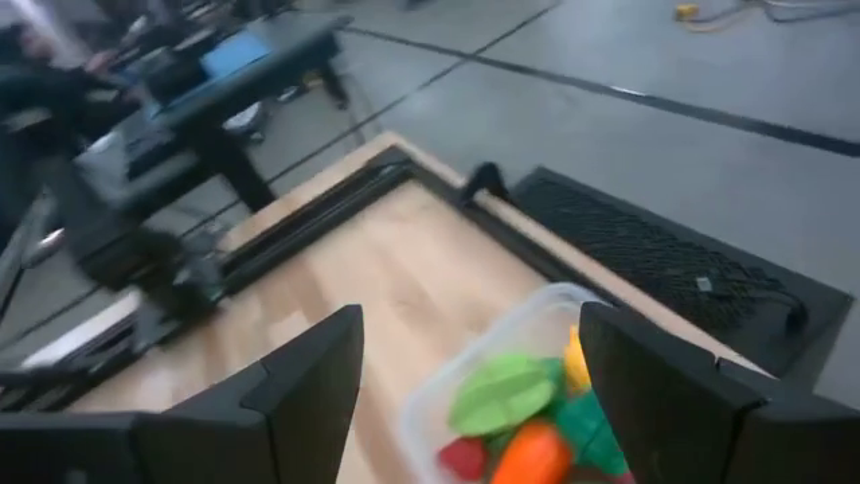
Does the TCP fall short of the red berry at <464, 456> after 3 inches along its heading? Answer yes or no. Yes
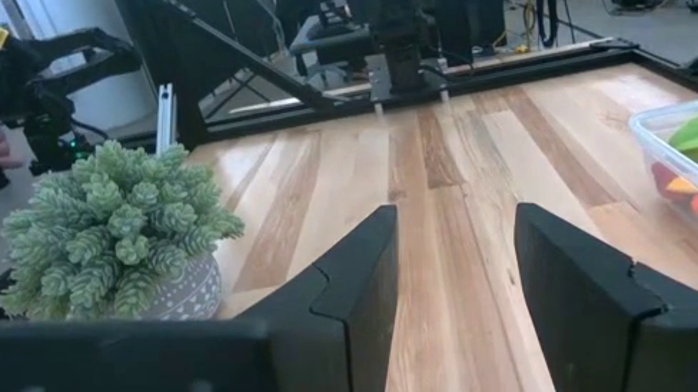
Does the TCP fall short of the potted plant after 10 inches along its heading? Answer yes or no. No
